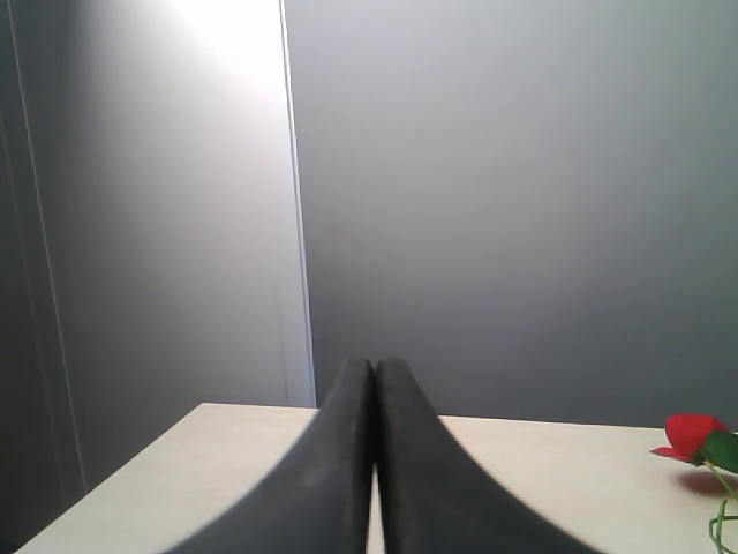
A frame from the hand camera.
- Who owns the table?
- Can't tell from the photo
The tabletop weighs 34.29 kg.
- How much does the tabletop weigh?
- The tabletop weighs 34.29 kg.
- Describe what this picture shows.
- A dark gripper points over a pale, mostly empty tabletop with grey panels behind it and a red flower at the right edge.
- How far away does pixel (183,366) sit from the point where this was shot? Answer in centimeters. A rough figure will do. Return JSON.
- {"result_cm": 103}
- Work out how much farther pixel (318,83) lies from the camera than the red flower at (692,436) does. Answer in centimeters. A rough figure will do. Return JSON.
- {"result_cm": 20}
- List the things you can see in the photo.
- Red flower, pale tabletop, grey panels, dark gripper
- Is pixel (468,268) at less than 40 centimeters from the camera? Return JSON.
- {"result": false}
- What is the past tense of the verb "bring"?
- The past tense of "bring" is "brought".
